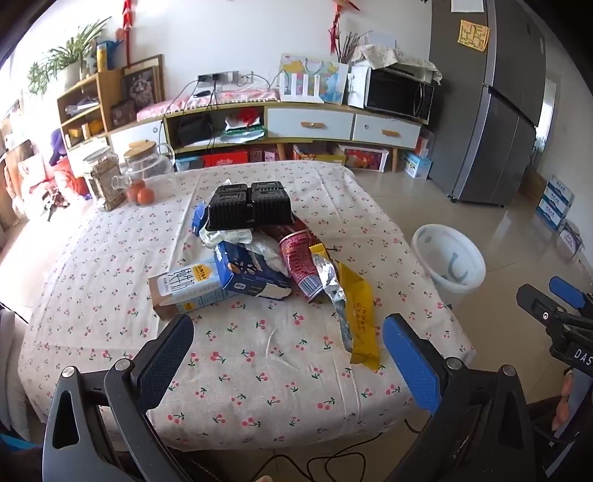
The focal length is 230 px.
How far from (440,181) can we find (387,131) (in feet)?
1.729

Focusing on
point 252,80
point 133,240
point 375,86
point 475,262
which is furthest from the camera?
point 252,80

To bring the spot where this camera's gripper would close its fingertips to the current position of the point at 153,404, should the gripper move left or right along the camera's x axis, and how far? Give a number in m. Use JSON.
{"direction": "left", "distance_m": 0.049}

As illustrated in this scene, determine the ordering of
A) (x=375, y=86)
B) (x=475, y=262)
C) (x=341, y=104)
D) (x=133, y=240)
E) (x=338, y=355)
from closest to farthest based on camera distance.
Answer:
(x=338, y=355), (x=133, y=240), (x=475, y=262), (x=375, y=86), (x=341, y=104)

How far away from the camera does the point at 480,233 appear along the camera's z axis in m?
1.004

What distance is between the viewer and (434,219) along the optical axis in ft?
3.426

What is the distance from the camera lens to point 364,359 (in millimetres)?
221

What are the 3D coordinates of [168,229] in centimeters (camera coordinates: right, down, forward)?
(-22.4, -3.9, 37.9)

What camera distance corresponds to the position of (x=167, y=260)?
0.326m

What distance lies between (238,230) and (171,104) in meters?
1.168

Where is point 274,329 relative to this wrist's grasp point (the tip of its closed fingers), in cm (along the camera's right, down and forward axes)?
(-1.7, 6.0, 12.8)

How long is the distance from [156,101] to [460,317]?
1.887 m

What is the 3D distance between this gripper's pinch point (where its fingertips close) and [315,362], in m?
0.136

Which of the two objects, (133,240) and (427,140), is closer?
(133,240)

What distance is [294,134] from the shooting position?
1124 millimetres

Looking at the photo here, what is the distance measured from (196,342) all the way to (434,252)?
0.552 metres

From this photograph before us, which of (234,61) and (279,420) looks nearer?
(279,420)

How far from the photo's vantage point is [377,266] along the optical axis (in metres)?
0.340

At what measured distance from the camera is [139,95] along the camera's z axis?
936mm

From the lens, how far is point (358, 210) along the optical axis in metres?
0.452

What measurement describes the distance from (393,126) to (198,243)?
1.328 meters

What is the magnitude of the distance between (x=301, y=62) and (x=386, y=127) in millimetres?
646

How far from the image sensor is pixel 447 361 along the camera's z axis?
0.063 m

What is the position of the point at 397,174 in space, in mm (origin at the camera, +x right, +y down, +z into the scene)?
(753, -528, 1397)

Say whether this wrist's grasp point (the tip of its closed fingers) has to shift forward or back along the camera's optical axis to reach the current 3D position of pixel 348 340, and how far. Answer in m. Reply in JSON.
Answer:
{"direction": "forward", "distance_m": 0.084}

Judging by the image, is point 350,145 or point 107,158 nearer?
point 107,158

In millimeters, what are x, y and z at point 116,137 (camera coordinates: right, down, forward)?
(-947, -616, 864)
